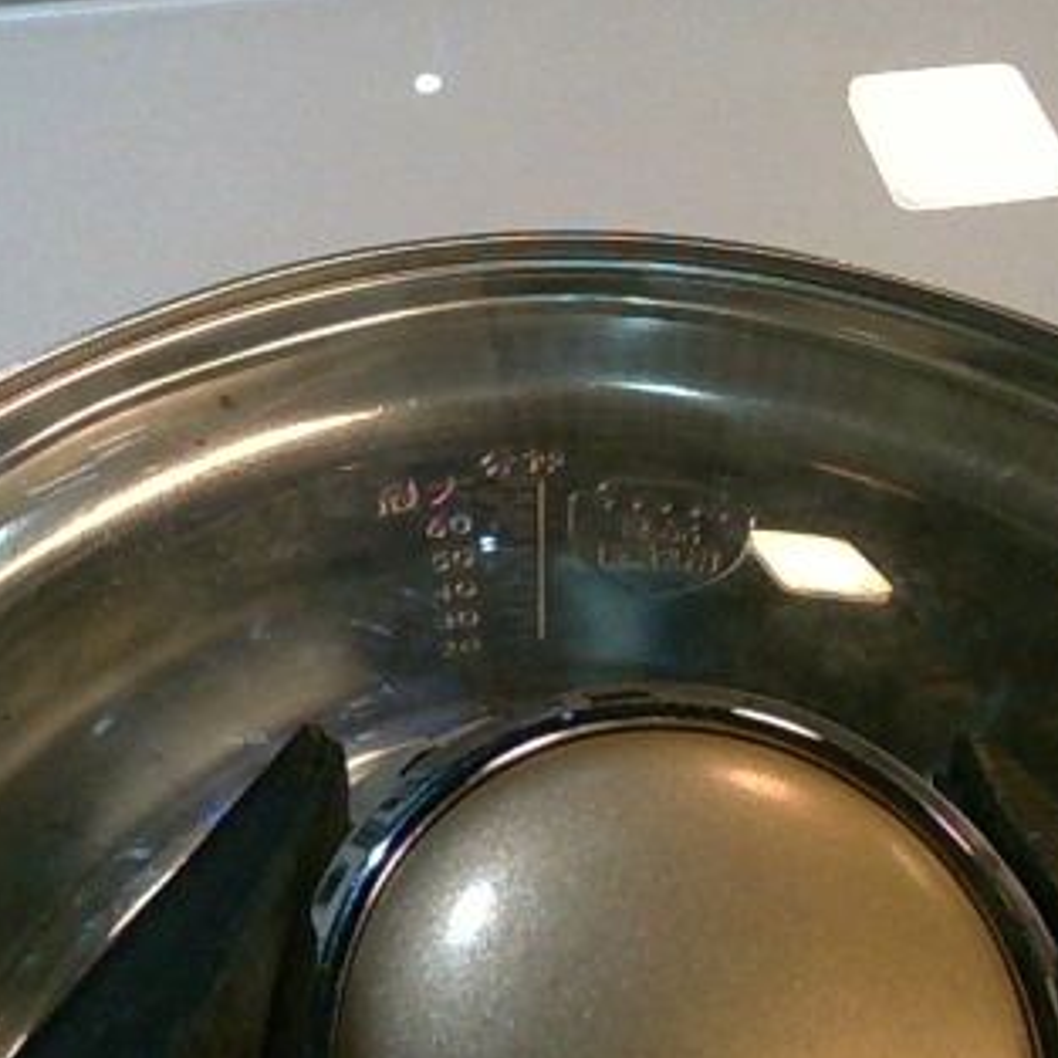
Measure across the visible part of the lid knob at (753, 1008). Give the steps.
Physical size ~ 3.9 cm
Edge pixels: (336, 1008), (1032, 1008)
Size in the image = 1032 - 336 = 696 px
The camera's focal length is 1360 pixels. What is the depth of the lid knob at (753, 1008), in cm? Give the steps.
Depth = focal length * physical size / size in the image = 1360 * 3.9 / 696 = 7.6 cm
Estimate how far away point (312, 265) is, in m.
0.187
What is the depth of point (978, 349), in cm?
18.5
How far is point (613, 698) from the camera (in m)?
0.088
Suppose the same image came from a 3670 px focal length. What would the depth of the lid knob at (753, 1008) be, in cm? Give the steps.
Depth = focal length * physical size / size in the image = 3670 * 3.9 / 696 = 20.6 cm
